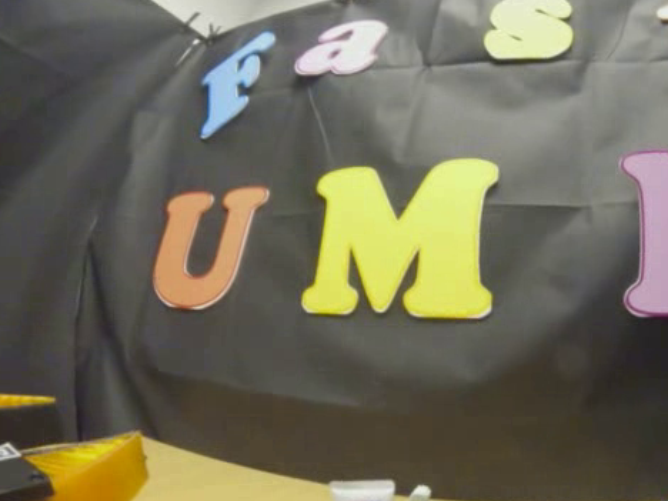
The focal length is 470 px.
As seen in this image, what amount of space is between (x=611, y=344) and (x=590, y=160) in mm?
376

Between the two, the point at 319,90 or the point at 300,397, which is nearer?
the point at 300,397

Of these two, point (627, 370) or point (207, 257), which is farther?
point (207, 257)

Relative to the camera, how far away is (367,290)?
2.789ft

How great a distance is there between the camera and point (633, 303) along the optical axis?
562 mm

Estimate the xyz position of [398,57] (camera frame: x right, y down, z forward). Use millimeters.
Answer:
(110, -539, 1055)

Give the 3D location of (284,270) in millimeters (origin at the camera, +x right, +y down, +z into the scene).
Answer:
(-106, 44, 968)

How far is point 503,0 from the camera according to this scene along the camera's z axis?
962 millimetres

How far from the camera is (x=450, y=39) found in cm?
99.2

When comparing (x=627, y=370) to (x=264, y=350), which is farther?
(x=264, y=350)

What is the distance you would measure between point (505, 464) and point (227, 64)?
1.534m

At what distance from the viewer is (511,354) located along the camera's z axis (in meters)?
0.662

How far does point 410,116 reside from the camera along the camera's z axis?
37.88 inches

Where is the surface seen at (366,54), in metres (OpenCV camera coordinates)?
(0.029, -0.568, 1.108)

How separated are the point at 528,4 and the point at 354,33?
18.54 inches

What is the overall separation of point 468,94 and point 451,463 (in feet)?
2.704

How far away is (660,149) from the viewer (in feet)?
2.049

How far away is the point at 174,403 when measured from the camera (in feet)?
3.220

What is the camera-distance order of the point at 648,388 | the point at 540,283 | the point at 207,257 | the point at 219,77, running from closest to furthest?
the point at 648,388, the point at 540,283, the point at 207,257, the point at 219,77

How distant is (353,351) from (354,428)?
0.156m

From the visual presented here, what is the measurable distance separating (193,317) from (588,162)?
3.041ft

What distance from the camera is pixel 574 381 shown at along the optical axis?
23.58 inches

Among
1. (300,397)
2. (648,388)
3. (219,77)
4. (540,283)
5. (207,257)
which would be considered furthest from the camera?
(219,77)
